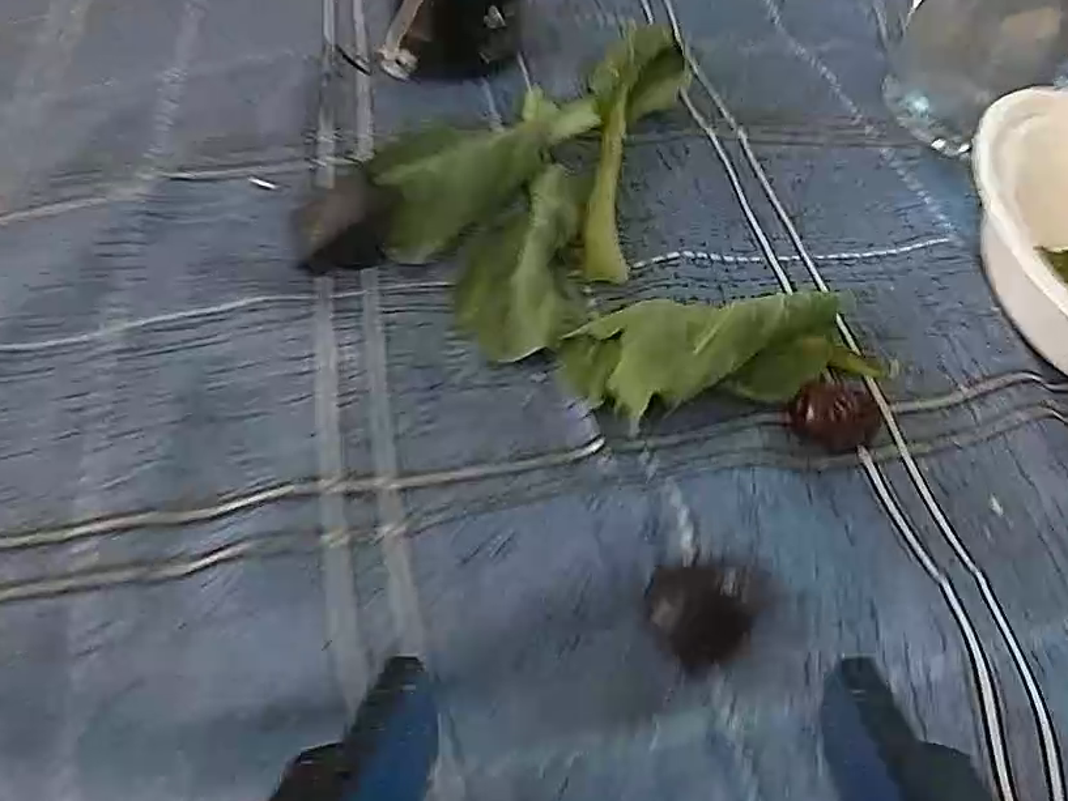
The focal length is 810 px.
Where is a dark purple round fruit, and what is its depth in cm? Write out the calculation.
Location: (702, 612)
Opposite edges: (646, 585), (751, 635)
Size in the image = √((751 - 646)² + (635 - 585)²) = 116 px
Actual size ≈ 2.8 cm
Depth = focal length × actual size / size in the image = 810 × 2.8 / 116 = 19.6 cm
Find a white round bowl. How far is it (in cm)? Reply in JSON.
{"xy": [1016, 213], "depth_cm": 26.5}
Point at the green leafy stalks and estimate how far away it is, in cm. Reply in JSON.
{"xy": [558, 239], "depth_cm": 24.4}
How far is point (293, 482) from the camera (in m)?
0.194
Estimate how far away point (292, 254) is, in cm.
23.4
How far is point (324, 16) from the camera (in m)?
0.315
